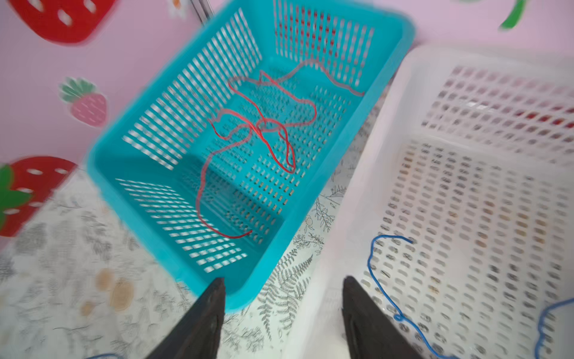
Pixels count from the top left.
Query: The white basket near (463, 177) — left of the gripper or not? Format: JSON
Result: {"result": false}
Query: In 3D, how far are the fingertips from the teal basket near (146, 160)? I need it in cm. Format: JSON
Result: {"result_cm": 28.5}
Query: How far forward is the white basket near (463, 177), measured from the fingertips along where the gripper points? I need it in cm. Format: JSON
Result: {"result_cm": 16.1}
